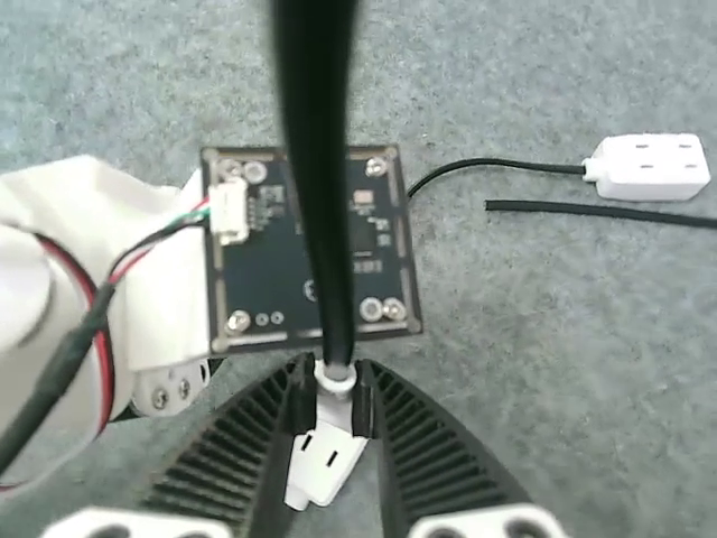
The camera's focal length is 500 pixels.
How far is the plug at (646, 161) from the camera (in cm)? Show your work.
Real size ≈ 3.3 cm
Endpoints: (646, 133), (646, 201)
Size in pixels = 201 − 133 = 68 px
Distance from the camera = focal length × real size / size in pixels = 500 × 3.3 / 68 = 24.3 cm
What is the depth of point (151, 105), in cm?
26.8
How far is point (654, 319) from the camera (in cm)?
24.0
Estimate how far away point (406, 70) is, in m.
0.280
